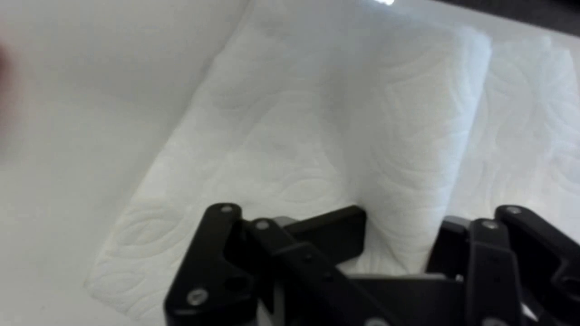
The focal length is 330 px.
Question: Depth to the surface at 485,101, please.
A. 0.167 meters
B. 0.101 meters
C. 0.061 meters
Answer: A.

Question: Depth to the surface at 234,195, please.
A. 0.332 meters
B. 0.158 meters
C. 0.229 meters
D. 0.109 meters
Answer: B.

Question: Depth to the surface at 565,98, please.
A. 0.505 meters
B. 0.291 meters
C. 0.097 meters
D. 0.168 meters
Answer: D.

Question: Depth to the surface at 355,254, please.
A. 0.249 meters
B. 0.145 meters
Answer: B.

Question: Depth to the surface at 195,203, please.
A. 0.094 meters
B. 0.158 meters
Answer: B.

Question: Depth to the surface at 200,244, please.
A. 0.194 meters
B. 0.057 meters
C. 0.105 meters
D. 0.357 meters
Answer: C.

